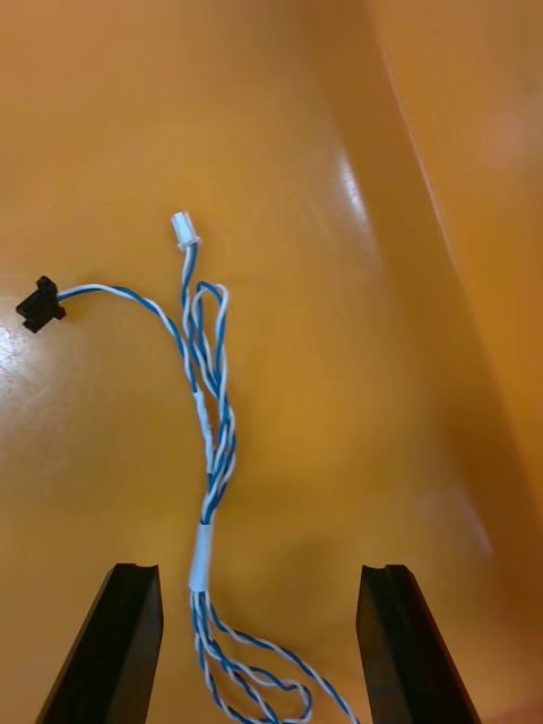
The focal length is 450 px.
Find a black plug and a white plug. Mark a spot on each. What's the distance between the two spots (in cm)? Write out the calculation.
Black plug: pixel (40, 304), depth ~ 11.0 cm
White plug: pixel (184, 233), depth ~ 11.3 cm
Gap in the image plane ~ 4.0 cm
Depth gap = 11.3 - 11.0 = 0.3 cm
Distance = sqrt(gap in the image plane**2 + depth gap**2) = sqrt(4.0**2 + 0.3**2) = 4.0 cm
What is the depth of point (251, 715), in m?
0.138
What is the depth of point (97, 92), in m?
0.113
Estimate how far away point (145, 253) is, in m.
0.119
